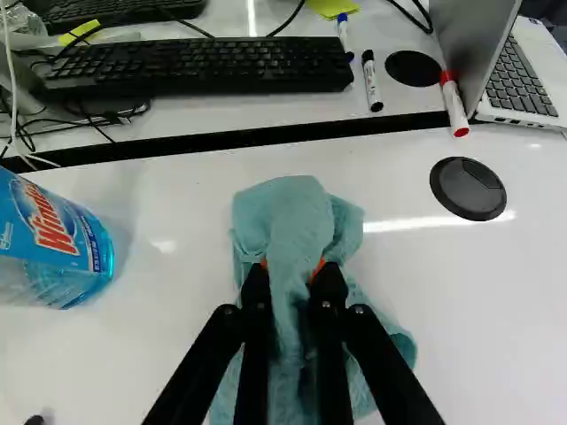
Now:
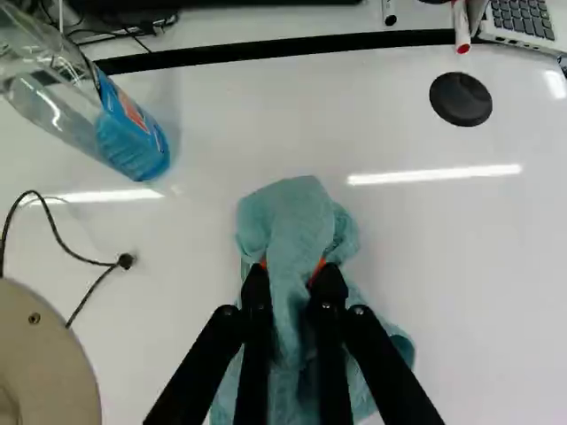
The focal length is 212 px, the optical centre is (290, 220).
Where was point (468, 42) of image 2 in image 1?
[466, 126]
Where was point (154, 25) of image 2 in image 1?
[119, 115]
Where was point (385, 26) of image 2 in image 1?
[371, 112]
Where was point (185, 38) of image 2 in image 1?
[156, 127]
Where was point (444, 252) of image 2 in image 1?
[488, 406]
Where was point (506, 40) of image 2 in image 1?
[507, 120]
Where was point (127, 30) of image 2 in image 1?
[90, 120]
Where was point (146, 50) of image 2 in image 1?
[108, 140]
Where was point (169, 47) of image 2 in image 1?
[136, 137]
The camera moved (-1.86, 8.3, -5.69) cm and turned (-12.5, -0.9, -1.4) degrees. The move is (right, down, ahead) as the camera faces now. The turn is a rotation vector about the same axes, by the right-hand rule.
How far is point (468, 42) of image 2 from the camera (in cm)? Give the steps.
In image 1: (466, 126)
Lens distortion: too large to triangulate
Depth ~ 28.7 cm
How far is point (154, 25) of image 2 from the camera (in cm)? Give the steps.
In image 1: (119, 115)
Lens distortion: too large to triangulate
Depth ~ 30.3 cm
